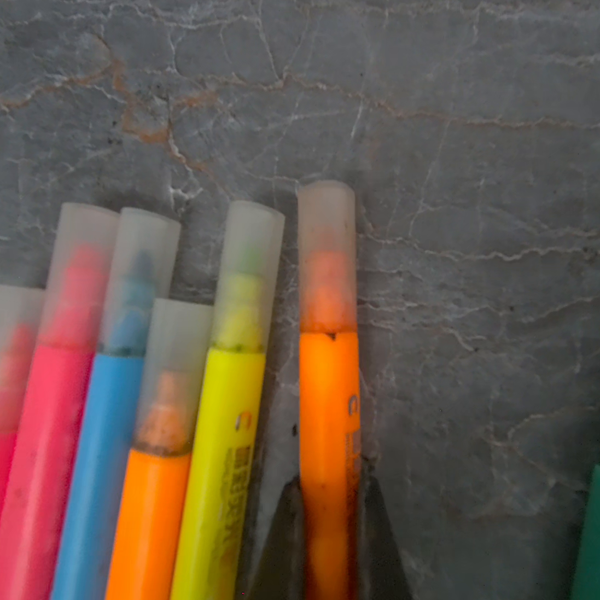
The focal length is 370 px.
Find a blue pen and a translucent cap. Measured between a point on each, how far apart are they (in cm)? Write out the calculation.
Blue pen: pixel (149, 234), depth ≈ 9.7 cm
Translucent cap: pixel (174, 366), depth ≈ 9.2 cm
Gap in the image plane ≈ 3.3 cm
Depth gap = 9.7 - 9.2 = 0.5 cm
Total distance = sqrt(gap in the image plane^2 + depth gap^2) = sqrt(3.3^2 + 0.5^2) = 3.3 cm
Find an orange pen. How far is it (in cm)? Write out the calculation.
Position in the image: (331, 446)
Opposite edges: (300, 408), (359, 407)
Apparent size = sqrt((359 - 300)^2 + (408 - 407)^2) = 59 px
Physical size ≈ 1.4 cm
Depth = focal length * physical size / apparent size = 370 * 1.4 / 59 = 8.8 cm
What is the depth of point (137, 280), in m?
0.10
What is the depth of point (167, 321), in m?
0.09
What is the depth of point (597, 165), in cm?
10.2
